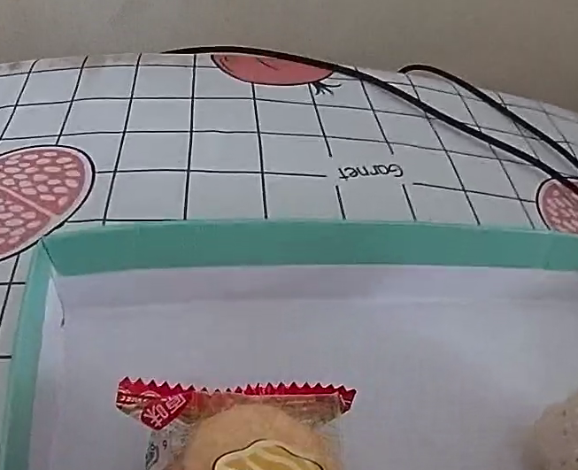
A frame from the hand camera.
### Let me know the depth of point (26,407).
4.3 in

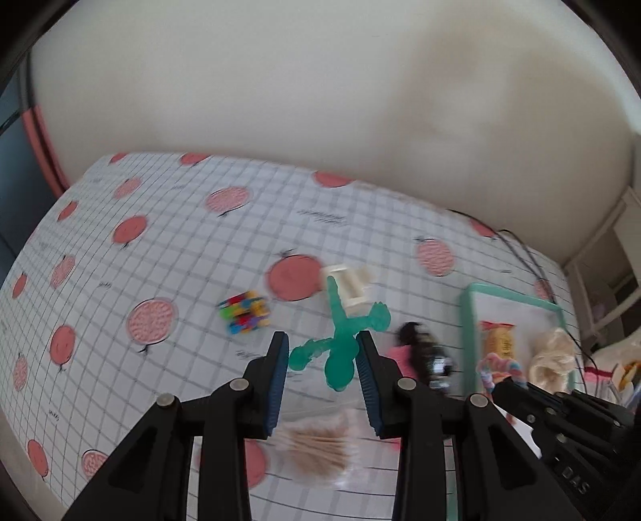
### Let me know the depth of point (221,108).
16.0 in

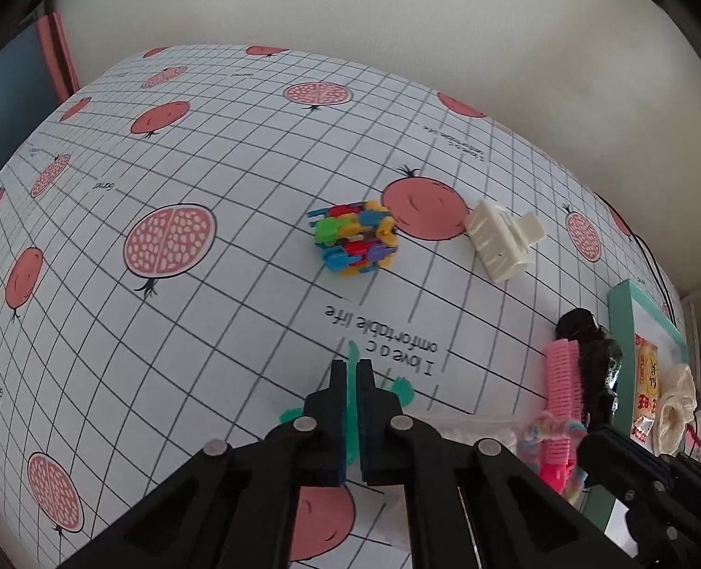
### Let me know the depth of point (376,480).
2.6 in

